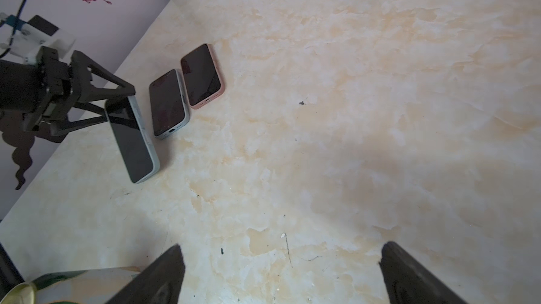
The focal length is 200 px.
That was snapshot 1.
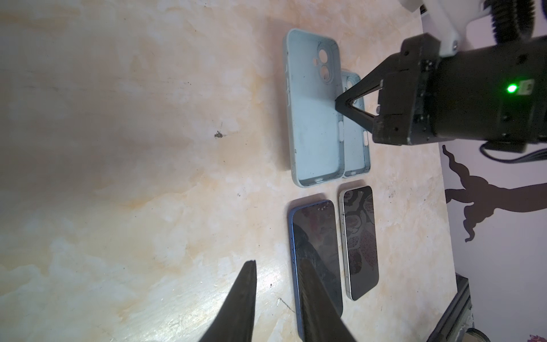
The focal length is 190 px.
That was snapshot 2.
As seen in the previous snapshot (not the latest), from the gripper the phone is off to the left.
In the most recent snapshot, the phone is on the right.
